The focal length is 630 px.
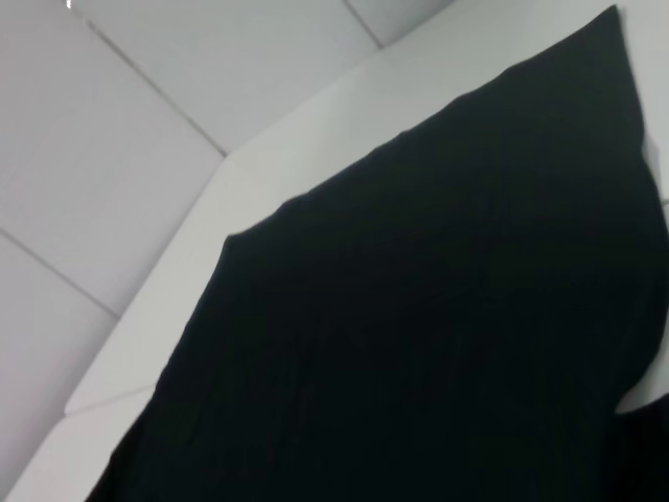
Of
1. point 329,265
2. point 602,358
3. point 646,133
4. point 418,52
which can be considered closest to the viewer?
point 602,358

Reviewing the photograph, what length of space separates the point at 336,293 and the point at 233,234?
0.352m

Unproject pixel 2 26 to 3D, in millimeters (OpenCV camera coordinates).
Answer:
(-508, -340, 957)

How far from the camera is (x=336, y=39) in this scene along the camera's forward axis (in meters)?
0.995

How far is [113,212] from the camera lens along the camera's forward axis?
103.3 cm

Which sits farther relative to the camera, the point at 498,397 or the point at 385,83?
the point at 385,83

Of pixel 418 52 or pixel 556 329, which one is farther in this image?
pixel 418 52

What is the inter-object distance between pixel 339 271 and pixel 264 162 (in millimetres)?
481

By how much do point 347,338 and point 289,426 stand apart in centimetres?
7.8

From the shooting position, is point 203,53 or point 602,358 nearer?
point 602,358

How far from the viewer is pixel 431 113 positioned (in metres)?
0.683

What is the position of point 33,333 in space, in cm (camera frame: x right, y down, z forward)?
(-43.3, 11.3, 90.2)

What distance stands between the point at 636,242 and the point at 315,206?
0.423 m

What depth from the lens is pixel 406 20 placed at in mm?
952

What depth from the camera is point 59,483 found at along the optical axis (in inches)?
27.16

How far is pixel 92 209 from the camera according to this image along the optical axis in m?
1.009

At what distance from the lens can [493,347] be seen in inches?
14.53

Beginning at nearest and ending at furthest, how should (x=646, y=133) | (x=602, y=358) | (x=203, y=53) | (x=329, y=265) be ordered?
(x=602, y=358)
(x=646, y=133)
(x=329, y=265)
(x=203, y=53)

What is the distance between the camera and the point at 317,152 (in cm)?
86.2

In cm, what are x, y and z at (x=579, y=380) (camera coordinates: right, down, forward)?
(11.7, 6.2, 31.3)

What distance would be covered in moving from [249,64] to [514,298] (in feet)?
2.597

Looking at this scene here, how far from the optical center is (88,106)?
103.2cm

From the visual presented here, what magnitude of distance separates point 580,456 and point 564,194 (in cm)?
19.6
